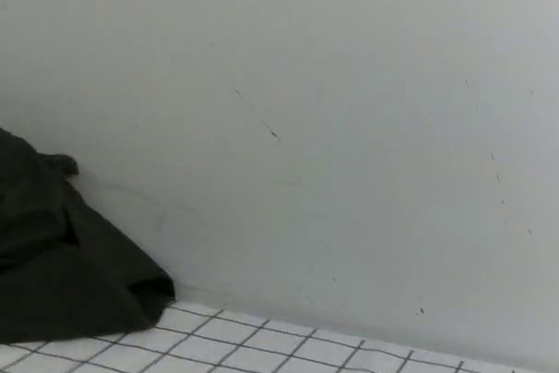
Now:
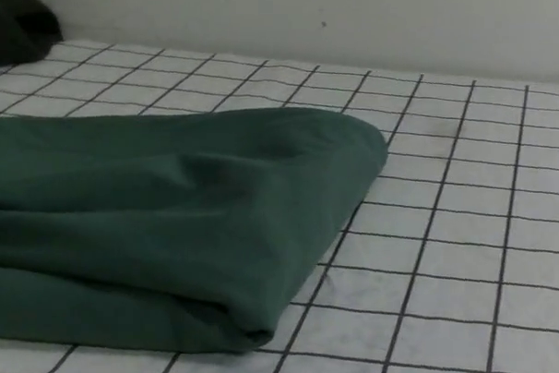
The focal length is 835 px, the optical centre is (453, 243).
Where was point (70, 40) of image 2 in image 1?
[183, 302]
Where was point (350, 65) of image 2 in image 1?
[443, 351]
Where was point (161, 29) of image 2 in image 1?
[267, 299]
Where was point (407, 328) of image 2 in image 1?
out of view
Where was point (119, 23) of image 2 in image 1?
[229, 290]
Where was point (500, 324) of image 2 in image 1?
out of view
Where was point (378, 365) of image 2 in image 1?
out of view
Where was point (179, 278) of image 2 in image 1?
out of view
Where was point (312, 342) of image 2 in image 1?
out of view
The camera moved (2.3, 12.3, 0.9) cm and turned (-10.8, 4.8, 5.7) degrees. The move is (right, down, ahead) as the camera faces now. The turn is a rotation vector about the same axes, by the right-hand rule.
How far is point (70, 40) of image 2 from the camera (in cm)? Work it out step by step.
Match in image 1: (183, 302)
Lens distortion: small
Without the rotation = (183, 302) rotated by (10.8, -4.8, -5.7) degrees = (102, 175)
Shift in y = 175 − 40 = 135 px
Pixels from centre = 175 − 243 = -68 px
Depth = (focal length × move down − pixels from centre × move ahead) / shift = (835 × 12.3 − (-68) × 0.9) / 135 = (10270.5 − (-61.2)) / 135 = 10331.7 / 135 = 76.5 cm
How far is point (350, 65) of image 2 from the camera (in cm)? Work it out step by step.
Match in image 1: (443, 351)
Lens distortion: small
Without the rotation = (443, 351) rotated by (10.8, -4.8, -5.7) degrees = (376, 197)
Shift in y = 197 − 65 = 132 px
Pixels from centre = 197 − 243 = -46 px
Depth = (focal length × move down − pixels from centre × move ahead) / shift = (835 × 12.3 − (-46) × 0.9) / 132 = (10270.5 − (-41.4)) / 132 = 10311.9 / 132 = 78.1 cm
